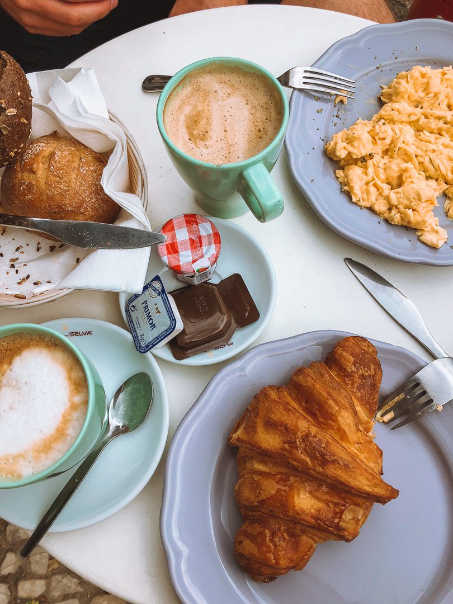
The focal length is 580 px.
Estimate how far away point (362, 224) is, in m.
0.43
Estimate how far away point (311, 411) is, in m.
0.36
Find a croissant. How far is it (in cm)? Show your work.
Position in the image: (308, 461)
Edge pixels: (263, 580), (357, 338)
Span in pixels = √((357 - 263)² + (580 - 338)²) = 260 px
True span ≈ 15.7 cm
Depth = focal length · true span / span in pixels = 580 · 15.7 / 260 = 35.0 cm
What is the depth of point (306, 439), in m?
0.35
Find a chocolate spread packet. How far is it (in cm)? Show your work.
Position in the image: (212, 315)
Edge pixels: (170, 347), (246, 287)
Span in pixels = √((246 - 170)² + (347 - 287)²) = 97 px
True span ≈ 6.7 cm
Depth = focal length · true span / span in pixels = 580 · 6.7 / 97 = 40.1 cm
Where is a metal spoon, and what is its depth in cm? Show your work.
Position in the image: (118, 424)
Edge pixels: (22, 556), (149, 377)
Span in pixels = √((149 - 22)² + (556 - 377)²) = 219 px
True span ≈ 14.3 cm
Depth = focal length · true span / span in pixels = 580 · 14.3 / 219 = 37.9 cm
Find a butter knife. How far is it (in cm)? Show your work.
Position in the image: (396, 306)
Edge pixels: (349, 258), (444, 357)
Span in pixels = √((444 - 349)² + (357 - 258)²) = 137 px
True span ≈ 9.9 cm
Depth = focal length · true span / span in pixels = 580 · 9.9 / 137 = 41.9 cm
